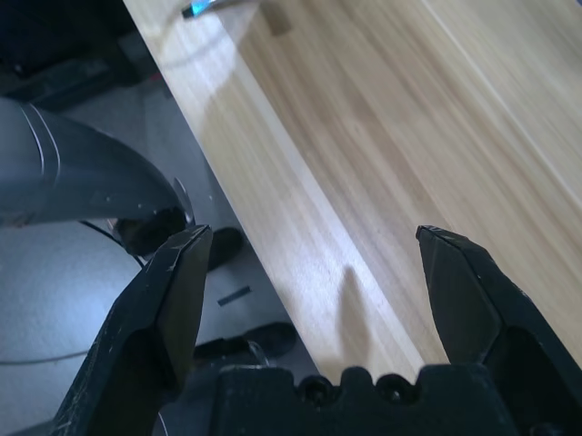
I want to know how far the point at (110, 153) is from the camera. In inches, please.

14.0 in

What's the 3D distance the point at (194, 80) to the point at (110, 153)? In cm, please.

16.4 cm

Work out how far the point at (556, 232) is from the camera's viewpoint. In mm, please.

210 mm

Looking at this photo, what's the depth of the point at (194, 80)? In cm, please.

24.0 cm

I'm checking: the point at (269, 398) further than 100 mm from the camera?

nope

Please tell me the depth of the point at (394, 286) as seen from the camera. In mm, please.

204 mm

